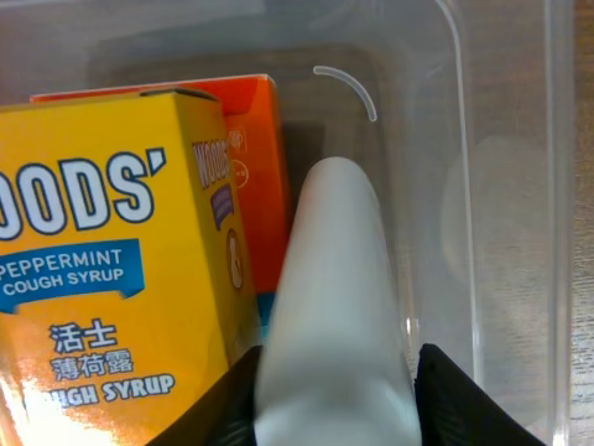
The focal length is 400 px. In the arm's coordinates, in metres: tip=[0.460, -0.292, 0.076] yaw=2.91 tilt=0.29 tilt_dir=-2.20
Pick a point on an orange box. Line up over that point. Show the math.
Orange box: pixel (245, 93)
Spot straight below the gripper: (343, 365)
Gap right in the picture ~ -0.026 m
Gap up in the picture ~ 0.067 m
Picture right, in the arm's axes = (cos(yaw), sin(yaw)) = (cos(2.91), sin(2.91)) = (-0.973, 0.230)
Picture up, in the arm's axes = (-sin(yaw), cos(yaw)) = (-0.230, -0.973)
Move = gap right * picture right + gap up * picture up = -0.026 * (-0.973, 0.230) + 0.067 * (-0.230, -0.973) = (0.010, -0.071) m
New position = tip + move = (0.460, -0.292) + (0.010, -0.071) = (0.470, -0.363) m
Length of the move = sqrt(0.010**2 + (-0.071)**2) = 0.072 m
Lined up before moving (within 0.02 m)? 0.072 >= 0.02, so no
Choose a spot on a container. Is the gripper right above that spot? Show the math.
Container: pixel (425, 82)
Spot straight below the gripper: (343, 365)
Gap right in the picture ~ 0.041 m
Gap up in the picture ~ 0.078 m
Picture right, in the arm's axes = (cos(yaw), sin(yaw)) = (cos(2.91), sin(2.91)) = (-0.973, 0.230)
Picture up, in the arm's axes = (-sin(yaw), cos(yaw)) = (-0.230, -0.973)
Move = gap right * picture right + gap up * picture up = 0.041 * (-0.973, 0.230) + 0.078 * (-0.230, -0.973) = (-0.058, -0.066) m
New position = tip + move = (0.460, -0.292) + (-0.058, -0.066) = (0.402, -0.358) m
Length of the move = sqrt((-0.058)**2 + (-0.066)**2) = 0.088 m
Lined up (within 0.02 m)? 0.088 >= 0.02, so no
